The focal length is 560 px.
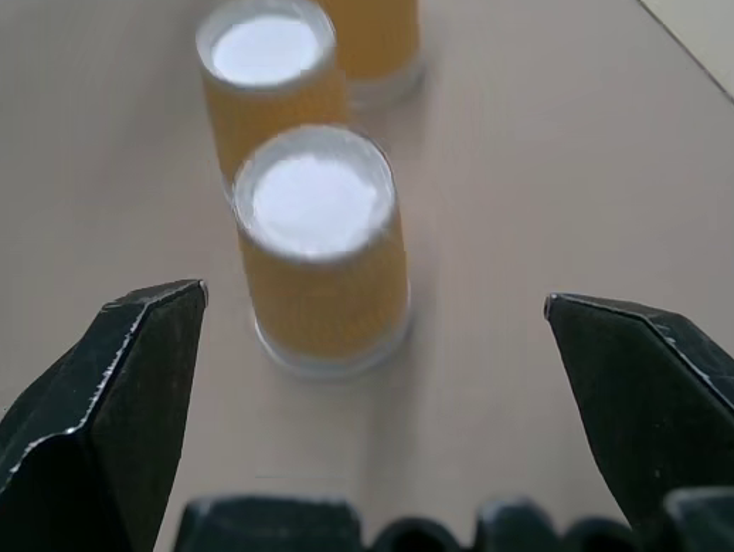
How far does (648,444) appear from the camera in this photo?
0.076 metres

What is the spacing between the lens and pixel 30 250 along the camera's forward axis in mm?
263

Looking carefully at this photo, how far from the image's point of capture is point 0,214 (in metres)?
0.273

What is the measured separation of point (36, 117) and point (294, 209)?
21.8 centimetres

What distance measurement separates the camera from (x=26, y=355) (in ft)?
0.778

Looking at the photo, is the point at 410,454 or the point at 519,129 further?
the point at 519,129

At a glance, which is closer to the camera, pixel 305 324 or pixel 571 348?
pixel 571 348

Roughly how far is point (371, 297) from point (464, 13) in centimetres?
22.6

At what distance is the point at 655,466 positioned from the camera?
7.4cm

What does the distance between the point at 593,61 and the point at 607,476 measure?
11.45 inches

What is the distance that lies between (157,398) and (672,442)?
0.217ft

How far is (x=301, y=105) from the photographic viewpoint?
0.691ft

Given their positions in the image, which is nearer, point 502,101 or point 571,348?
point 571,348

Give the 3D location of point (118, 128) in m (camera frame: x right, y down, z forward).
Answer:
(-0.136, -0.081, 0.298)

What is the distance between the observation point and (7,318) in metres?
0.246

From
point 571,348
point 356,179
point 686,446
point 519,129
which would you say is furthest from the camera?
point 519,129

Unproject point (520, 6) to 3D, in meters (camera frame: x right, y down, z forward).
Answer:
(0.093, -0.163, 0.342)

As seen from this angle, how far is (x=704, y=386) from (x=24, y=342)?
0.847 feet

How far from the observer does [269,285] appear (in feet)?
0.623

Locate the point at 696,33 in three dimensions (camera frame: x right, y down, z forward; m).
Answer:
(0.188, -0.138, 0.326)

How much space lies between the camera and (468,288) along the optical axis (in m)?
0.249

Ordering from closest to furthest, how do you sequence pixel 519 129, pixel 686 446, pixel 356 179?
pixel 686 446
pixel 356 179
pixel 519 129
